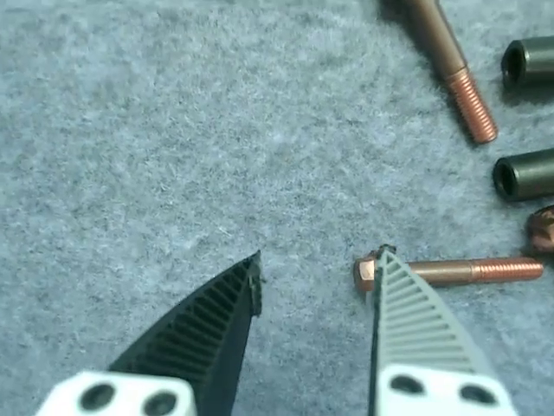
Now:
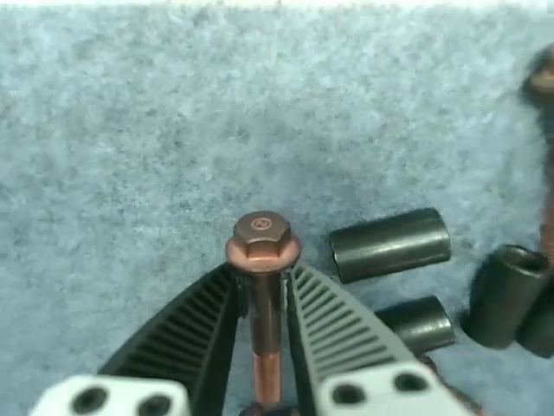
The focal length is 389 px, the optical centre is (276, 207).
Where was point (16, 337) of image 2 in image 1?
[164, 125]
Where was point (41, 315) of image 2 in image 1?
[202, 100]
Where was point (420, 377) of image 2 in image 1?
on the gripper
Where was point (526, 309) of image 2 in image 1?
out of view
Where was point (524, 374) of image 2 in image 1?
out of view
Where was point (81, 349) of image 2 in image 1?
[225, 148]
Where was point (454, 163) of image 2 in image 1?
out of view
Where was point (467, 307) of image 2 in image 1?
out of view
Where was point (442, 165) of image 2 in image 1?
out of view
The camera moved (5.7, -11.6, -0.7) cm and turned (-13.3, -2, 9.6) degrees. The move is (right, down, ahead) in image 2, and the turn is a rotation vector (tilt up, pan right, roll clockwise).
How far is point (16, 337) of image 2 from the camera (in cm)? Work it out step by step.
In image 1: (164, 125)
Lens distortion: small
Without the rotation = (164, 125) rotated by (13.3, 2, -9.6) degrees = (150, 47)
Parallax in y = 47 - 337 = -290 px
Pixels from centre = 47 - 207 = -160 px
Depth = (focal length · move down - pixels from centre · move ahead) / parallax = (389 · (-11.6) - (-160) · (-0.7)) / (-290) = (-4512.4 - 112) / (-290) = -4624.4 / (-290) = 15.9 cm
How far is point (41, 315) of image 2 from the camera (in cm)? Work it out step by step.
In image 1: (202, 100)
Lens distortion: small
Without the rotation = (202, 100) rotated by (13.3, 2, -9.6) degrees = (184, 11)
Parallax in y = 11 - 315 = -304 px
Pixels from centre = 11 - 207 = -196 px
Depth = (focal length · move down - pixels from centre · move ahead) / parallax = (389 · (-11.6) - (-196) · (-0.7)) / (-304) = (-4512.4 - 137.2) / (-304) = -4649.6 / (-304) = 15.3 cm
